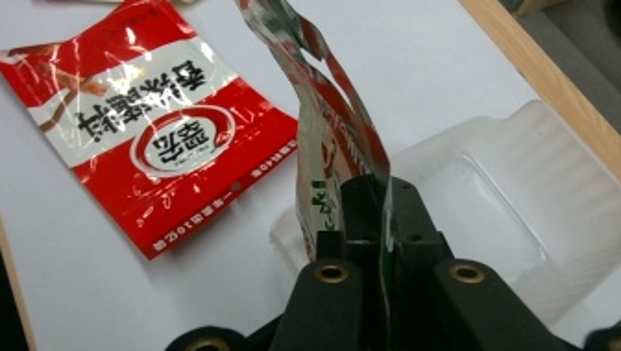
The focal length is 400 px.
What's the range from the camera to the spot at pixel 573,93 (metres)? A rough figure will do. Answer: 0.47 m.
What is the direct line distance between the spot at pixel 19,298 and the spot at pixel 403,117 (metres)? A rough figure will do. Answer: 0.33 m.
Please report the distance between the lens and the spot at pixel 37,78. Measure in metres. A rough figure will do. Answer: 0.32 m.
Give me the depth of the spot at pixel 311,302. Measure in metres. A rough figure will do. Answer: 0.06 m.
the spot at pixel 455,281 or the spot at pixel 19,298 nearer to camera Answer: The spot at pixel 455,281.
